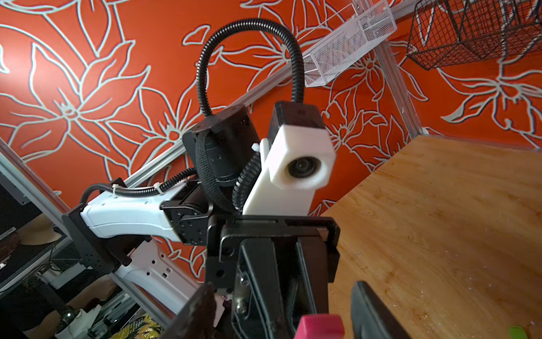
Along the viewing direction, how far away is the spot at <534, 103>? In cm, please. -> 49.0 centimeters
how far away is the spot at <513, 244> from the camera in this shot
In cm, please. -> 40.7 centimeters
From the spot at <534, 103>, how far is the spot at <84, 66>? In cm, please. -> 105.1 centimeters
what is the distance from camera to the spot at <28, 161> minus the distance to the spot at <231, 269>
In cm, please. -> 46.7 centimeters
Estimate the distance that separates the spot at <215, 124> and the spot at <231, 269>. In cm, please. -> 12.9 centimeters
camera distance: the spot at <539, 307> less than the spot at <215, 124>? -> no
Depth to the spot at <84, 66>, please. In cm, please. -> 62.7 centimeters
